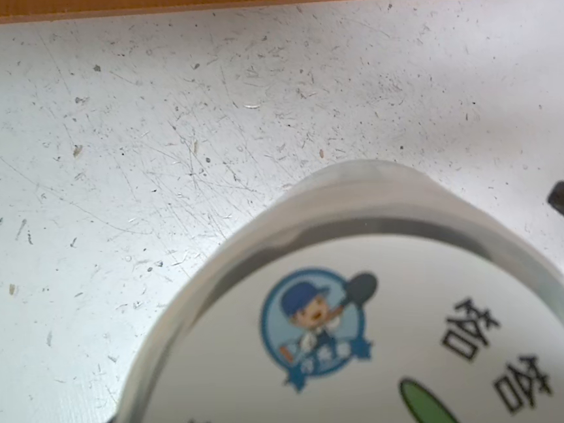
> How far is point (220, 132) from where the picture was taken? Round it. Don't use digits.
thirty-four centimetres
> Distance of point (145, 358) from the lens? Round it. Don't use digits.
seven centimetres
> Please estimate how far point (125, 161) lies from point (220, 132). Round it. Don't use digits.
seven centimetres
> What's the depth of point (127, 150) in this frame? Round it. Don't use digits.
thirty-four centimetres
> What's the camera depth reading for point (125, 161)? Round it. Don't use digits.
thirty-four centimetres
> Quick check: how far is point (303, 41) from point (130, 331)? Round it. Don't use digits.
twenty-four centimetres
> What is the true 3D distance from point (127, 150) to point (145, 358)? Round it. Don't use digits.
twenty-nine centimetres
